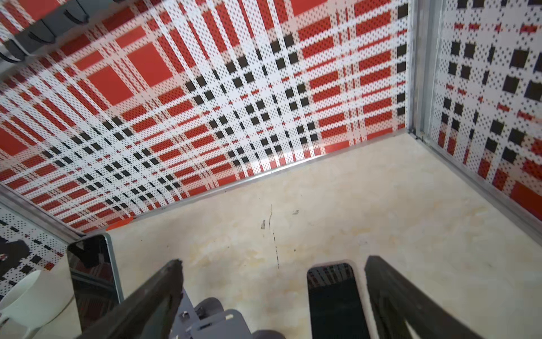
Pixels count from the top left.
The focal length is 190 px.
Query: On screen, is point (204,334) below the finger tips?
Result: yes
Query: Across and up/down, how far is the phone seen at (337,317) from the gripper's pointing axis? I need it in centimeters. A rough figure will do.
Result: 9 right, 20 down
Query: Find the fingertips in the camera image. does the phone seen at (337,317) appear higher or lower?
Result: lower
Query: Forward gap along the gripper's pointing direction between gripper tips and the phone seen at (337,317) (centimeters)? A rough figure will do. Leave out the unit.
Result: 8
